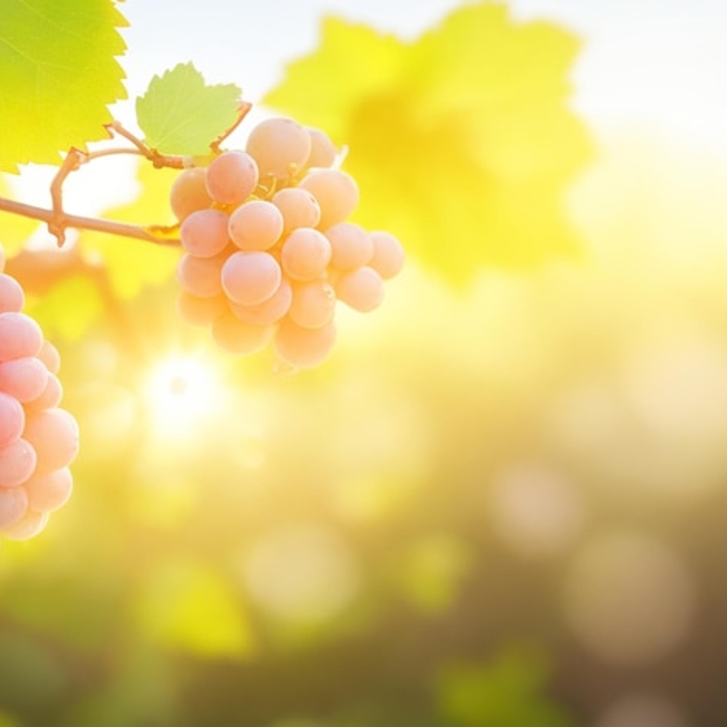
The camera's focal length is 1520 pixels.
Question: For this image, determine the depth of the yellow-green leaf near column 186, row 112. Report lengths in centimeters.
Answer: I'd say 42 cm.

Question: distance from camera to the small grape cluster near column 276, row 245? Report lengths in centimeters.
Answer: About 45 cm.

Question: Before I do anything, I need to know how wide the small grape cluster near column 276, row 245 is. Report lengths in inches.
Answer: Close to 3 in.

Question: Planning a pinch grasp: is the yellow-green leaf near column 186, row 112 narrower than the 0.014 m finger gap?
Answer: no

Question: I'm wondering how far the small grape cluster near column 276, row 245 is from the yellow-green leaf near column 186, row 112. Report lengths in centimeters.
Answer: My estimate is 5 cm.

